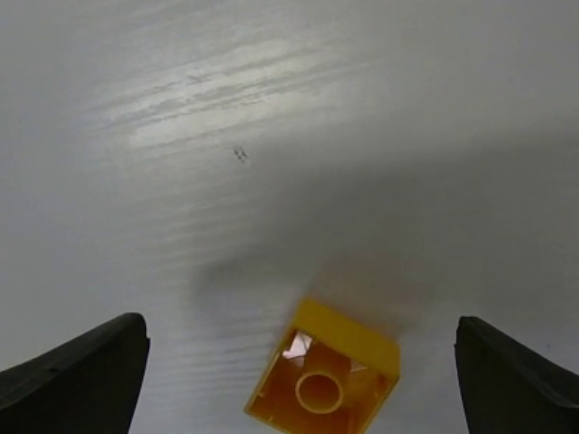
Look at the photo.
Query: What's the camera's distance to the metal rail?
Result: Not in view.
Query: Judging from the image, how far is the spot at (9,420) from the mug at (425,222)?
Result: No mug in this image.
